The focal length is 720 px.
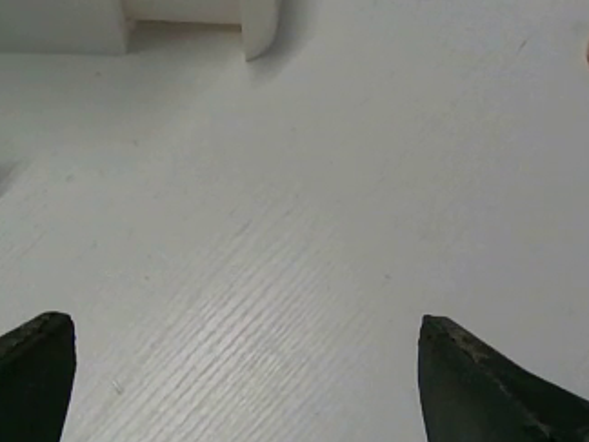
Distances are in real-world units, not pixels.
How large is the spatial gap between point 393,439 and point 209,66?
0.23 meters

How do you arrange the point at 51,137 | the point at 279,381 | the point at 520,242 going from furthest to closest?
the point at 51,137 → the point at 520,242 → the point at 279,381

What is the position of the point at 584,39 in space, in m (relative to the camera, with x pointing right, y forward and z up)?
(0.171, 0.432, 0.107)

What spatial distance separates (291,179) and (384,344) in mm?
103

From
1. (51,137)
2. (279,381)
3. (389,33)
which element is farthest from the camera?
(389,33)

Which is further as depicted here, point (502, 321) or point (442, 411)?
point (502, 321)

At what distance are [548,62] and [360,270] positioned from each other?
0.567 feet

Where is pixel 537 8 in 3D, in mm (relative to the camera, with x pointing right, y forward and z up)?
(147, 442, 129)

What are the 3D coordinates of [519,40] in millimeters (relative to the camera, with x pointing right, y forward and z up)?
(133, 431, 106)

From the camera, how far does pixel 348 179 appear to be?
0.39 m

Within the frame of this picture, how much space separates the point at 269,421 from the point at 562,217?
0.19 meters

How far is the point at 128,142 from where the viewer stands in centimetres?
40.0

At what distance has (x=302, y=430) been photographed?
33.0 cm

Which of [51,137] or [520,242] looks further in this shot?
[51,137]

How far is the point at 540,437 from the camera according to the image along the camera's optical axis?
8.3 centimetres

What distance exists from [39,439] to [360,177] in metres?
0.29

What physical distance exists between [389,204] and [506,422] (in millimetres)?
294

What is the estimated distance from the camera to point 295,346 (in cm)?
34.8

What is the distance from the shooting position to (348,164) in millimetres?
393

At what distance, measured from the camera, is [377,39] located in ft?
1.42

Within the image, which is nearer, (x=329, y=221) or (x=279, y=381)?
(x=279, y=381)

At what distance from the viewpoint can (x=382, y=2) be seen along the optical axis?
444 mm

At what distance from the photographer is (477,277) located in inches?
14.35
